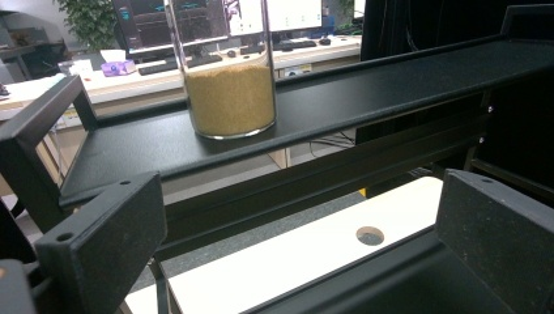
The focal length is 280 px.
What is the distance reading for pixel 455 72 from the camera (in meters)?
0.272

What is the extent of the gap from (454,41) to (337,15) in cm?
113.6

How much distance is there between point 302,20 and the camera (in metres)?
1.857

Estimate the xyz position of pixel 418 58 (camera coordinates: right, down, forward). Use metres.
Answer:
(0.172, -0.120, 0.343)

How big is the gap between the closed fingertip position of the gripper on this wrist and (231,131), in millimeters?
86

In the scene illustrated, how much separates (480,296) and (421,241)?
0.104 metres

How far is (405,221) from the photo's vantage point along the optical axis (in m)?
0.517

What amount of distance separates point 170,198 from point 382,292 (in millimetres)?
1582

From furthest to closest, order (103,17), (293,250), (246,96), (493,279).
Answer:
(103,17) > (293,250) > (246,96) > (493,279)

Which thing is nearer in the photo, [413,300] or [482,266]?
[482,266]

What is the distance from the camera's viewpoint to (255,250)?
0.492 metres

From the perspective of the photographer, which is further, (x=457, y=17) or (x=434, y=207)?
(x=457, y=17)

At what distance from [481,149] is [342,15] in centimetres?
201.2

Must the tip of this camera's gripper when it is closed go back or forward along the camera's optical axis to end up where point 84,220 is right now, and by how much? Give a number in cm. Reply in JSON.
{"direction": "back", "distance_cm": 5.1}

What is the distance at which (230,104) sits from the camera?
180mm

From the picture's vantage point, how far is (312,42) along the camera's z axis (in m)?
1.789

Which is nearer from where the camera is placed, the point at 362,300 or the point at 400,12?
the point at 362,300

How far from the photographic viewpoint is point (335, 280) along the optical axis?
0.404 m

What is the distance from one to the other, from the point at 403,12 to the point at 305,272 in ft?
4.140

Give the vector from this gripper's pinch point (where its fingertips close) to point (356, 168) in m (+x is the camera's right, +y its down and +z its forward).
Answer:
(0.083, 0.005, 0.217)

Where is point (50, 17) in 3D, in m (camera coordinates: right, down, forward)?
(-2.663, -1.644, 3.316)

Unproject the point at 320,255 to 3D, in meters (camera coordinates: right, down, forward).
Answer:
(0.073, 0.163, 0.470)

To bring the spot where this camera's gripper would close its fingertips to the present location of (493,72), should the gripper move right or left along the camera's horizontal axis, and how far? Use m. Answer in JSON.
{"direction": "right", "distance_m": 0.194}

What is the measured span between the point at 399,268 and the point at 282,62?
1.331 metres

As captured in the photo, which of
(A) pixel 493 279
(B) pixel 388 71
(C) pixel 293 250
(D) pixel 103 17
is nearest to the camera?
(A) pixel 493 279

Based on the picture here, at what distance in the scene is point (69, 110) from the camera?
4.097ft

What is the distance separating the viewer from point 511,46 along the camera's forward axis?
1.166ft
